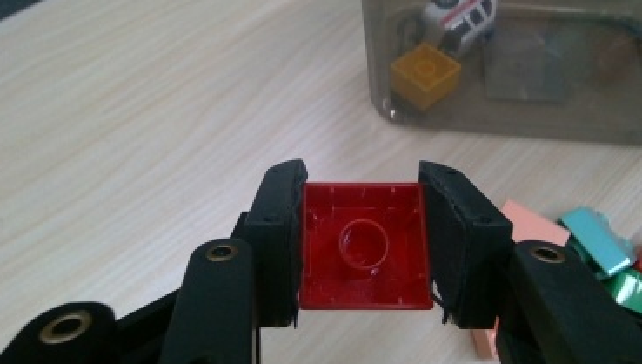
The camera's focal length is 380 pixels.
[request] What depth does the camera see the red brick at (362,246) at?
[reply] Approximately 95 millimeters.
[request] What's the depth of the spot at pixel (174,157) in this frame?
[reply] Around 256 millimeters.
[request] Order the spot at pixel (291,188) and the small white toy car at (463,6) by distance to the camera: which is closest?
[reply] That's the spot at pixel (291,188).
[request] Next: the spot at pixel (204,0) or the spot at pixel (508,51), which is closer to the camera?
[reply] The nearer one is the spot at pixel (508,51).
